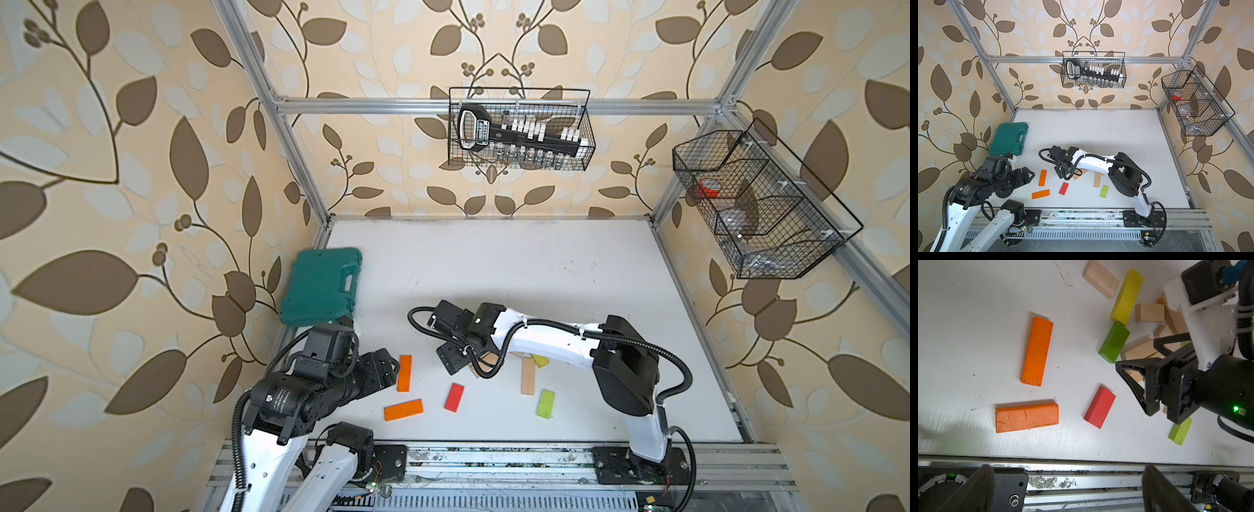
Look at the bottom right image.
the depth at the spot at [1181, 439], in centimetres? Number only. Answer: 42.1
How much distance lies between the spot at [1227, 503] and the spot at [1067, 389], point to point, in centimetres? Number only. Answer: 47.2
Let me know whether the spot at [1067, 389] is farther from the camera than 10 cm. Write 1 for yes and 0 for no. Answer: 1
Tell me the distance from the viewpoint to the spot at [1227, 503]. (Unit: centimetres) Number only. Answer: 48.1
Order the spot at [981, 395] and the spot at [1112, 503] by distance to the camera: which is closest? Answer: spot at [981, 395]
Which has the lower depth value, the spot at [1108, 402] or the spot at [1170, 367]? Answer: spot at [1170, 367]
What's the length of the vector from the spot at [1112, 503] to the spot at [1181, 439], in centimetres? Number only. Answer: 19.1
